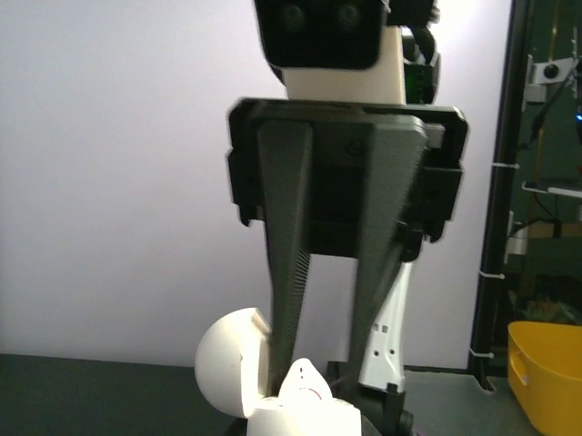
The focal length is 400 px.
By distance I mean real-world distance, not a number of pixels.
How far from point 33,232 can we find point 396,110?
2.743ft

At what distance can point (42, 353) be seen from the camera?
82.1 cm

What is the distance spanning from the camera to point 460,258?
747 mm

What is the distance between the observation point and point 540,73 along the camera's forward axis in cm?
65.6

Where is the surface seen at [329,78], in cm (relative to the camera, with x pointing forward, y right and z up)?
(15.7, 1.5, 5.5)

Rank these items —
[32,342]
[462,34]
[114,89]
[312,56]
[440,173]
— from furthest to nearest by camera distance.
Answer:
[32,342]
[114,89]
[462,34]
[440,173]
[312,56]

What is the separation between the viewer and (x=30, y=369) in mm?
743

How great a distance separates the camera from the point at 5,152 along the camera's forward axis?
76.7cm

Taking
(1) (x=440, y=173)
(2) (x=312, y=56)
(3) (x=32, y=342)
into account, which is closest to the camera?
(2) (x=312, y=56)

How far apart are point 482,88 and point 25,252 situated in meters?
0.92

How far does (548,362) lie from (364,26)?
819mm

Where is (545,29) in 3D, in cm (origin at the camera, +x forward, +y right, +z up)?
(229.9, 151.5, 112.4)

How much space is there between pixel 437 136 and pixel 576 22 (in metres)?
0.57

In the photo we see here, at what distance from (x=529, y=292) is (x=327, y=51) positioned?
3186 mm

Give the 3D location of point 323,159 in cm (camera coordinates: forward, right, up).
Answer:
(15.3, 1.3, 2.3)

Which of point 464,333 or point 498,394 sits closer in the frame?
point 498,394

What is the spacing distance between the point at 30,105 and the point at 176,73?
287 millimetres

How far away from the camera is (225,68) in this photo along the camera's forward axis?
714mm

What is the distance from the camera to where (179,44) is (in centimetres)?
71.7

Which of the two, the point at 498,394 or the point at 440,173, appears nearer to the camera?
the point at 440,173

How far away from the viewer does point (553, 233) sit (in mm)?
737

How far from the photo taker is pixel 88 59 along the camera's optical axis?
731 mm

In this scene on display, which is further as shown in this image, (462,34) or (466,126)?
(462,34)
